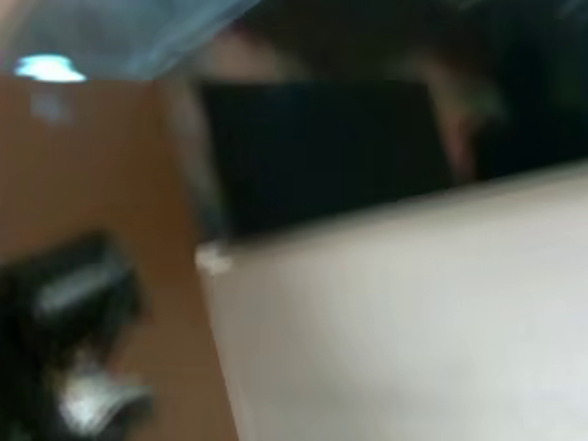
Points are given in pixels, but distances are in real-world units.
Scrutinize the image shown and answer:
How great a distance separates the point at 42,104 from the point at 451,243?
699 mm

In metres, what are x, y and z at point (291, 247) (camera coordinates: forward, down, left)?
(1.031, 0.042, 0.006)

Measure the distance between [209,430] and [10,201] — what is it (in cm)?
55.3

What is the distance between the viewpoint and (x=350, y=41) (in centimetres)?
100.2

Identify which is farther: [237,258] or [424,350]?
[237,258]

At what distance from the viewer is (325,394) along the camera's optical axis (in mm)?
1011

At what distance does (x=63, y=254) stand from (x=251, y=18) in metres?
0.80

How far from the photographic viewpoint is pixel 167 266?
1.14 m

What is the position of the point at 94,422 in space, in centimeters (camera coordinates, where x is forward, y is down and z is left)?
(40.6, 13.1, 13.0)

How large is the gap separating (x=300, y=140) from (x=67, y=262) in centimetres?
72.7

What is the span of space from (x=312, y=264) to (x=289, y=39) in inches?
15.47

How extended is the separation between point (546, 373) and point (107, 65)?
0.88 meters

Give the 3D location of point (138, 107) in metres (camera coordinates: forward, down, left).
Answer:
(1.132, -0.211, 0.290)

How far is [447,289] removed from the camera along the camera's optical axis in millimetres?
811

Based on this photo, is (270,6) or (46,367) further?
(270,6)

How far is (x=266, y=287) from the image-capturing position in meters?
1.09

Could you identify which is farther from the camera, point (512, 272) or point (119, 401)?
point (512, 272)

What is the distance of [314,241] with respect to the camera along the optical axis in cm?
98.4

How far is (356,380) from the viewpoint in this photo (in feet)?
3.13

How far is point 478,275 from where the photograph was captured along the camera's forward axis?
774 mm

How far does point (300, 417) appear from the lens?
1.06 m

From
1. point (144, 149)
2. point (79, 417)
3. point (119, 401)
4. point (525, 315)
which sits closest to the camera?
point (79, 417)

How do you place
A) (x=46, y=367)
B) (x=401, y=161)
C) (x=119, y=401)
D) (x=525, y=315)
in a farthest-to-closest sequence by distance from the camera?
(x=401, y=161) → (x=525, y=315) → (x=119, y=401) → (x=46, y=367)
